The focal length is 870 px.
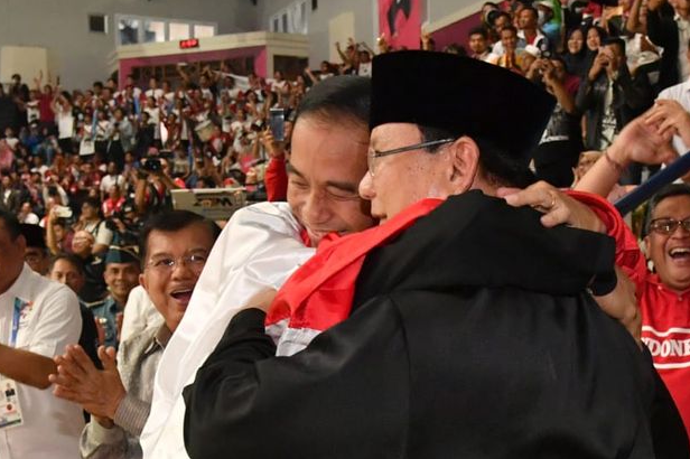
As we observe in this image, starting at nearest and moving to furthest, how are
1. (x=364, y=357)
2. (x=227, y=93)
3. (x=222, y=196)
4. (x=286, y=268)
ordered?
(x=364, y=357), (x=286, y=268), (x=222, y=196), (x=227, y=93)

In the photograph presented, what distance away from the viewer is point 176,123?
1620cm

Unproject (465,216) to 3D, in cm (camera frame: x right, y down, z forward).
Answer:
(13, -1, 98)

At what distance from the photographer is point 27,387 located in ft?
10.2

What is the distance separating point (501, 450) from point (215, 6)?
24.7 metres

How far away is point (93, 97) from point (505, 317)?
60.4 ft

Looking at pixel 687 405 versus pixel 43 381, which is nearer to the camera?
pixel 687 405

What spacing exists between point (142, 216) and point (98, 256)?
155cm

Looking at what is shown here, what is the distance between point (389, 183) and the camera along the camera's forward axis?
3.89ft

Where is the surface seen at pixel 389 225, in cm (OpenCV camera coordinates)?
(5, 0, 102)

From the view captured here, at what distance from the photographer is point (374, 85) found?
122 cm

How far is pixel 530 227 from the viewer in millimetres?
1010

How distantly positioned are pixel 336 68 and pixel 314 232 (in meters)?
13.9

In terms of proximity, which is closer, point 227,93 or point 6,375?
point 6,375

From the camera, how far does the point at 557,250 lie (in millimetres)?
1013

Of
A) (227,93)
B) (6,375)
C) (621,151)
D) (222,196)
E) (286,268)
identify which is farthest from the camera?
(227,93)

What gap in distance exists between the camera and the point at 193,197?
604 cm

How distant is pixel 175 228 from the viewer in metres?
2.26

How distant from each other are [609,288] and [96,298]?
580cm

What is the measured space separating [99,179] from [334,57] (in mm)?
6649

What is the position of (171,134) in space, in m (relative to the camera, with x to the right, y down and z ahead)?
(-3.20, -1.75, 16.10)

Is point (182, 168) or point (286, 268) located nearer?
point (286, 268)

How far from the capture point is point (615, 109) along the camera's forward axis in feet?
18.5
